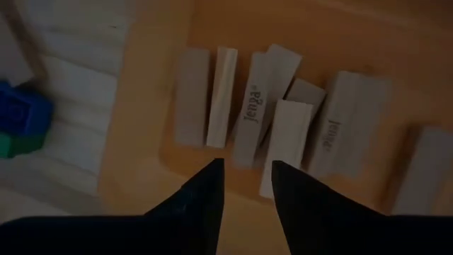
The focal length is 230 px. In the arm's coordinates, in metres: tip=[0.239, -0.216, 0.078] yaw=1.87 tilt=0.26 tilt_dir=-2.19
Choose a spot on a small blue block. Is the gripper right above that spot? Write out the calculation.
Small blue block: pixel (25, 107)
Spot straight below the gripper: (255, 145)
Error right in the image: about -0.195 m
Error up in the image: about 0.023 m
Image right, in the arm's axes = (cos(yaw), sin(yaw)) = (cos(1.87), sin(1.87)) = (-0.295, 0.956)
Image up, in the arm's axes = (-sin(yaw), cos(yaw)) = (-0.956, -0.295)
Move = error right * image right + error up * image up = -0.195 * (-0.295, 0.956) + 0.023 * (-0.956, -0.295) = (0.036, -0.193) m
New position = tip + move = (0.239, -0.216) + (0.036, -0.193) = (0.275, -0.409) m
Length of the move = sqrt(0.036^2 + (-0.193)^2) = 0.196 m
Lined up (within 0.02 m)? 0.196 >= 0.02, so no
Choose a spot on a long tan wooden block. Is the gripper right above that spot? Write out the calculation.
Long tan wooden block: pixel (192, 77)
Spot straight below the gripper: (255, 145)
Error right in the image: about -0.049 m
Error up in the image: about 0.048 m
Image right, in the arm's axes = (cos(yaw), sin(yaw)) = (cos(1.87), sin(1.87)) = (-0.295, 0.956)
Image up, in the arm's axes = (-sin(yaw), cos(yaw)) = (-0.956, -0.295)
Move = error right * image right + error up * image up = -0.049 * (-0.295, 0.956) + 0.048 * (-0.956, -0.295) = (-0.031, -0.061) m
New position = tip + move = (0.239, -0.216) + (-0.031, -0.061) = (0.208, -0.277) m
Length of the move = sqrt((-0.031)^2 + (-0.061)^2) = 0.068 m
Lined up (within 0.02 m)? 0.068 >= 0.02, so no
